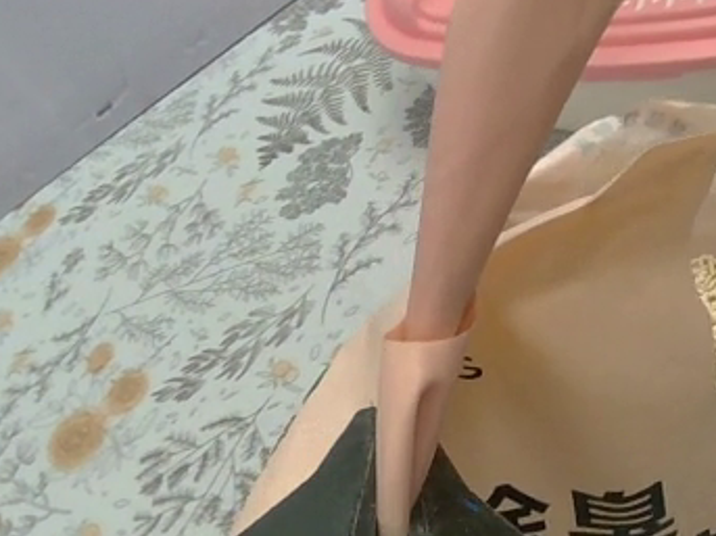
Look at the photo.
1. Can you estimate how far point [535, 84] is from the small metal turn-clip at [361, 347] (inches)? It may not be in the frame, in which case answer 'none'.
none
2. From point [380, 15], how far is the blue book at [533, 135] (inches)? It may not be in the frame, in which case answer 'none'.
none
3. Is it the case that the peach bag at [587, 426] is closer to the camera than point [15, 280]? It may not be in the frame, in which case answer 'none'.
Yes.
4. how far behind point [508, 480], depth-wise, is point [324, 240] (inches)?
14.4 inches.
